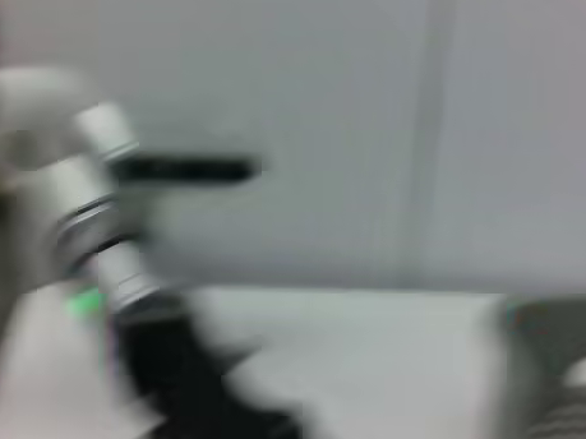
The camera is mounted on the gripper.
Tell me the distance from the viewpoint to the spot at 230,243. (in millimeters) Looks like 770 millimeters.
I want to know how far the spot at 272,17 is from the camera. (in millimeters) Its depth is about 669 millimeters.
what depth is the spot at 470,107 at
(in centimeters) I'd estimate 71.1 centimeters.
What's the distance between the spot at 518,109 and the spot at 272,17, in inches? Just about 9.4 inches.
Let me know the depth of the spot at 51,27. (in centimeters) I'd say 66.9 centimeters.
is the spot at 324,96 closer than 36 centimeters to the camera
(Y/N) N.
